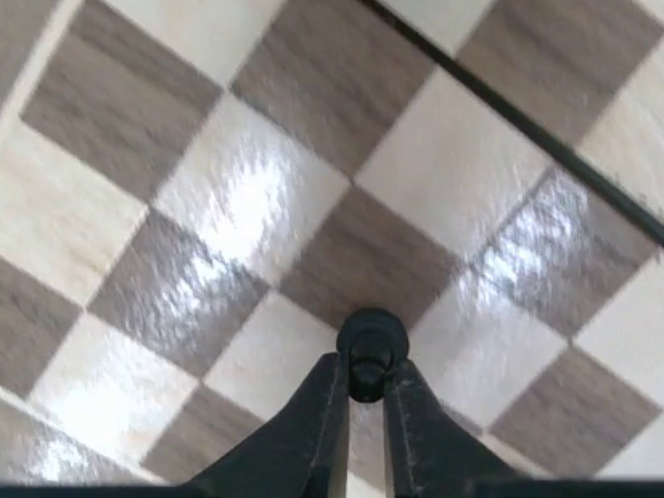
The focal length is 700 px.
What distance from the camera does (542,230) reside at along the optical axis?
0.476 ft

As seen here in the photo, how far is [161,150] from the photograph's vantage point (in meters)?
0.145

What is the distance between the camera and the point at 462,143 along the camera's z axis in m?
0.140

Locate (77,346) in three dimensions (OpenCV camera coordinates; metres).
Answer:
(-0.058, 0.022, 0.161)

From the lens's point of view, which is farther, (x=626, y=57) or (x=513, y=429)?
(x=513, y=429)

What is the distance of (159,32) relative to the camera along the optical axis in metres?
0.137

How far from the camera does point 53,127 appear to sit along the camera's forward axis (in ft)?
0.475

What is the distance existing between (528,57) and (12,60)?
100 millimetres

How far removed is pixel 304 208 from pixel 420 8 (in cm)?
4.5

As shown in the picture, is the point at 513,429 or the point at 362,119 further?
the point at 513,429

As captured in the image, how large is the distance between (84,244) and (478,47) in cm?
9.1

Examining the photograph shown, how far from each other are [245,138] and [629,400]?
0.346 ft

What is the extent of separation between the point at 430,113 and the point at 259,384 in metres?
0.073

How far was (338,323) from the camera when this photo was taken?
6.12 inches

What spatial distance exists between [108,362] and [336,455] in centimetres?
9.1

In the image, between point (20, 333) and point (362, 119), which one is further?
point (20, 333)

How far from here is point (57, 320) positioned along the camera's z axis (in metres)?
0.160

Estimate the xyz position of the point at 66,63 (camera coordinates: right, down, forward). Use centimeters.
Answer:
(-5.1, -3.6, 14.0)

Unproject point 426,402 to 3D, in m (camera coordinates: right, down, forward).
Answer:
(0.015, 0.024, 0.109)

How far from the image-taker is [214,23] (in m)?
0.136

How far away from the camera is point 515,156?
14.0 centimetres
